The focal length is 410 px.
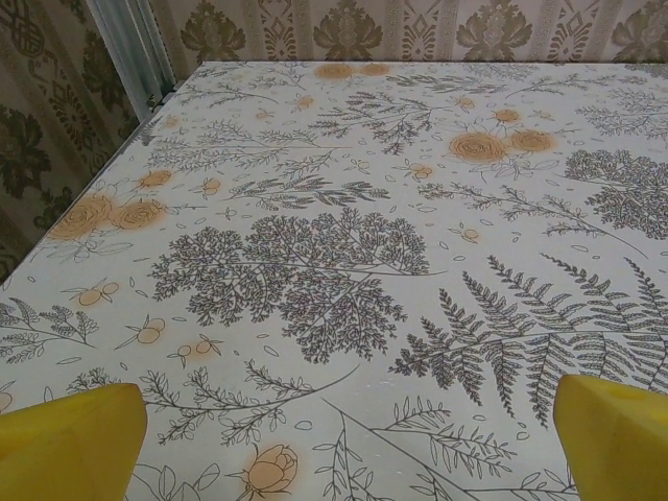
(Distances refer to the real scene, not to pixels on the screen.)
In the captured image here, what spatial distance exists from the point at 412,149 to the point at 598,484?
0.254 m

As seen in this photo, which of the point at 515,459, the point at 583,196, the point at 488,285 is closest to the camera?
the point at 515,459

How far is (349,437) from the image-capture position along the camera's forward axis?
16.3cm

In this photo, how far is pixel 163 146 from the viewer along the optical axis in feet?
1.070

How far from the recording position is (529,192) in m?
0.261

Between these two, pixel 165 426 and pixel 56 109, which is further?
pixel 56 109

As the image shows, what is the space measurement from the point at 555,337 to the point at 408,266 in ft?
0.258

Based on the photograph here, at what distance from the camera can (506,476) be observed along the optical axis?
0.150 m

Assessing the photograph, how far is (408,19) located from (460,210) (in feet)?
0.790

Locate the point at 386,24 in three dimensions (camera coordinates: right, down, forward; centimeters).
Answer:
(4.8, -22.2, 39.5)

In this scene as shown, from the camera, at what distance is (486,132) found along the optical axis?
12.31 inches

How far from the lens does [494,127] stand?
31.6cm

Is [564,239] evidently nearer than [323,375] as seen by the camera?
No

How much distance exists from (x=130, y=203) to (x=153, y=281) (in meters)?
0.081

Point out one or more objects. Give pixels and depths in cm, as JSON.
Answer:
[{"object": "wall", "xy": [344, 26], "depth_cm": 40.1}]

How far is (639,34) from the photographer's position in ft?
1.224

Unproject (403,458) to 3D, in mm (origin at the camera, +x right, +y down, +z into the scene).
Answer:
(25, 80, 156)

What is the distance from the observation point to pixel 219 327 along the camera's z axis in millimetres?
203
